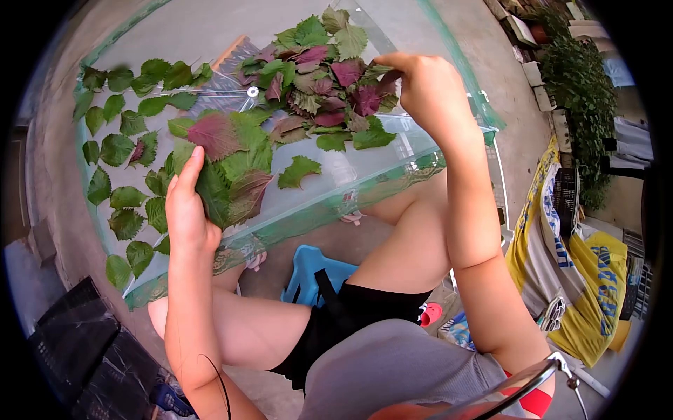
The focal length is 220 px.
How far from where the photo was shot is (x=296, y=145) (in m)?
0.357

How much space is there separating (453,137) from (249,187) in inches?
8.23

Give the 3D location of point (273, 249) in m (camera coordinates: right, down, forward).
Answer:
(-0.211, 0.128, 0.748)

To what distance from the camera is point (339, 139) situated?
0.341 meters

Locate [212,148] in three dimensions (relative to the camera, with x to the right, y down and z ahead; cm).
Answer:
(-13.0, -7.1, 19.8)

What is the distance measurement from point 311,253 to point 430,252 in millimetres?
476

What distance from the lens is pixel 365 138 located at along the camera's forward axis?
32.1 cm

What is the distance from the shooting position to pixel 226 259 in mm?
253

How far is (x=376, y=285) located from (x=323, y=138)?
0.302 meters

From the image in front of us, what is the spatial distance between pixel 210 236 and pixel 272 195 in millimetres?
106

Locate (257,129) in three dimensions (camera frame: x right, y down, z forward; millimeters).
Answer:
(-81, -91, 209)

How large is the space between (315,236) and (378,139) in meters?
0.533

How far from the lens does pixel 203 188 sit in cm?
21.2

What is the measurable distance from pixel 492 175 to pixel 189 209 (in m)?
0.870

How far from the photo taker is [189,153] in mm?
190

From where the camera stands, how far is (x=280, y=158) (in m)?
0.342

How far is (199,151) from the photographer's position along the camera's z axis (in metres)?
0.186

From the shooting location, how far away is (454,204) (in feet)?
0.772
